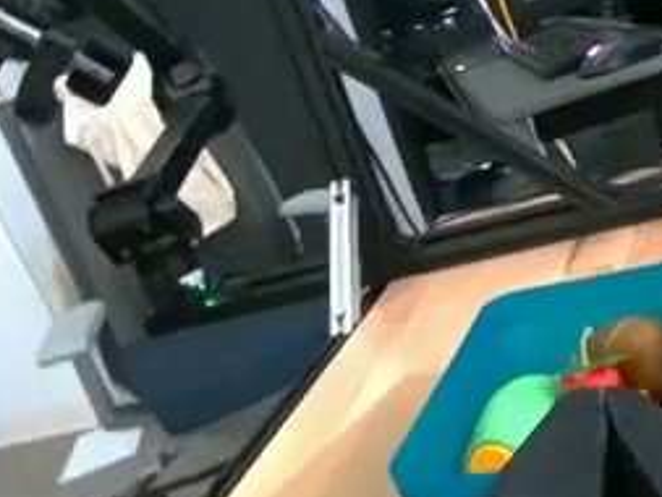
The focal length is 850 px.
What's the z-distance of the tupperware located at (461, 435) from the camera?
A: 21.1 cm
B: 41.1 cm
B
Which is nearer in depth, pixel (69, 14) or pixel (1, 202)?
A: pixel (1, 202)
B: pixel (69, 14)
B
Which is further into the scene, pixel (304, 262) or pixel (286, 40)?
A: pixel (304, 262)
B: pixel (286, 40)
A
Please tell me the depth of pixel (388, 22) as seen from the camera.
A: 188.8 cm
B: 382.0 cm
B
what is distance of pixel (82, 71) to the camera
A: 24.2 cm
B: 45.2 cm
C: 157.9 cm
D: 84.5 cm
D
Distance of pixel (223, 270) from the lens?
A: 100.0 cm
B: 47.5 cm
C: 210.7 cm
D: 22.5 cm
A
